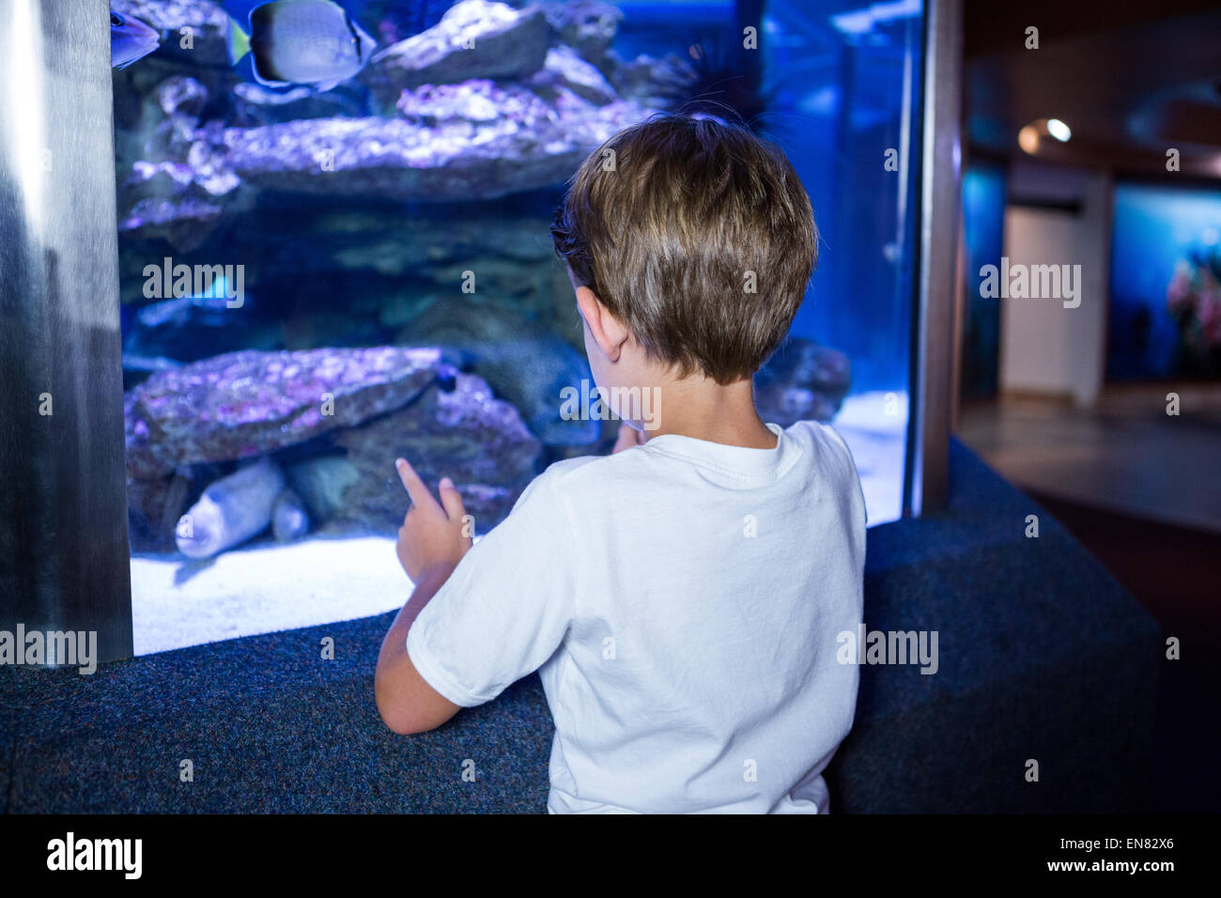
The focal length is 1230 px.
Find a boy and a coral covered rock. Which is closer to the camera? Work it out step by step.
Boy: pixel (664, 517), depth: about 98.4 cm
Coral covered rock: pixel (264, 402), depth: about 145.4 cm
Depths: 98.4 < 145.4
Closer to the camera: boy
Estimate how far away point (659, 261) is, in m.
0.996
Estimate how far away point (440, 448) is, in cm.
166.2
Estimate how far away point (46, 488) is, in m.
1.259
